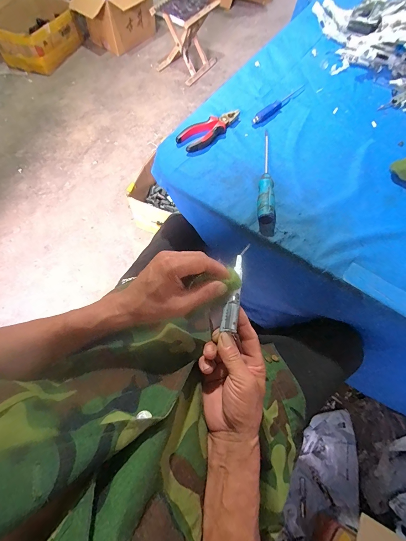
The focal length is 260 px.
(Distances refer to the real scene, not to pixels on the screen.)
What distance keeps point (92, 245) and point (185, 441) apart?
3.375 ft

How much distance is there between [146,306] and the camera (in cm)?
30.7

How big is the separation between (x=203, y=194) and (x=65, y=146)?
4.126ft

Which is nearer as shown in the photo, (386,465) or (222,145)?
(222,145)

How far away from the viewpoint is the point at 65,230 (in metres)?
1.178

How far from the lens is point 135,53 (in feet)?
5.649

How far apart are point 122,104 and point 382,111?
1.392 meters

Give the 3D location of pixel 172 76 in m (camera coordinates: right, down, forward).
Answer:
(-0.193, -1.212, 1.656)

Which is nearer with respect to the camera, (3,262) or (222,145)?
(222,145)

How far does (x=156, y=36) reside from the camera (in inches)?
71.51

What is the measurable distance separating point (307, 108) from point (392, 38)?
0.897 ft

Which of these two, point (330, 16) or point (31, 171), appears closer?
point (330, 16)

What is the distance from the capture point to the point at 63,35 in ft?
5.333

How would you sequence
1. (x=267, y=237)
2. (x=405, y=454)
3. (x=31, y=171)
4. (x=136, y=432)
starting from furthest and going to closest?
(x=31, y=171) > (x=405, y=454) > (x=267, y=237) > (x=136, y=432)

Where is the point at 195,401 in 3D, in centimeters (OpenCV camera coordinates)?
(-1.0, 16.7, 33.7)

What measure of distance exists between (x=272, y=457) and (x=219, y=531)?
0.475ft

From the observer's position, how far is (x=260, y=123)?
1.906 ft

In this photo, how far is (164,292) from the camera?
0.305m

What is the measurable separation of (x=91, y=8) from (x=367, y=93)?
1724mm

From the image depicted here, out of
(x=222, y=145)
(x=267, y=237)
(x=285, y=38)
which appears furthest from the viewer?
(x=285, y=38)

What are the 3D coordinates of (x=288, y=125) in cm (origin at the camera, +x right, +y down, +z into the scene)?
(19.0, -32.1, 58.6)

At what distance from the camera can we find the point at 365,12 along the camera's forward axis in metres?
0.737

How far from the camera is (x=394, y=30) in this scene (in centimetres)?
62.5
